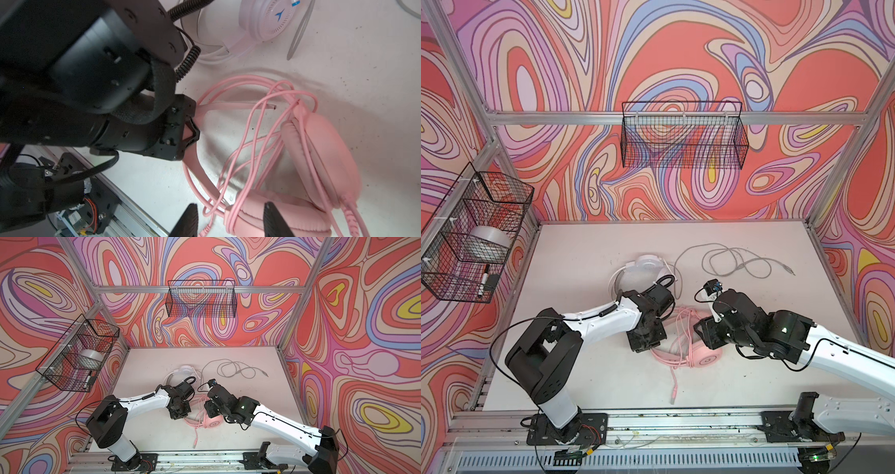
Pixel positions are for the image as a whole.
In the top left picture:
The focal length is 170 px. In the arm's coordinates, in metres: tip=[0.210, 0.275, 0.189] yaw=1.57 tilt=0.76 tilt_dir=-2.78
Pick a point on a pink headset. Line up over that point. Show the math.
Pink headset: pixel (321, 163)
Spot straight below the gripper: (267, 177)
Error right in the image: about 0.063 m
Error up in the image: about 0.021 m
Image right, in the arm's axes = (cos(yaw), sin(yaw)) = (cos(1.57), sin(1.57)) = (0.001, 1.000)
Image up, in the arm's axes = (-sin(yaw), cos(yaw)) = (-1.000, 0.001)
Move = error right * image right + error up * image up = 0.063 * (0.001, 1.000) + 0.021 * (-1.000, 0.001) = (-0.021, 0.063) m
New position = tip + move = (0.210, 0.275) + (-0.021, 0.063) = (0.189, 0.338) m
Distance to move = sqrt((-0.021)^2 + 0.063^2) = 0.066 m
Lined up before moving (within 0.02 m)? 0.066 >= 0.02, so no
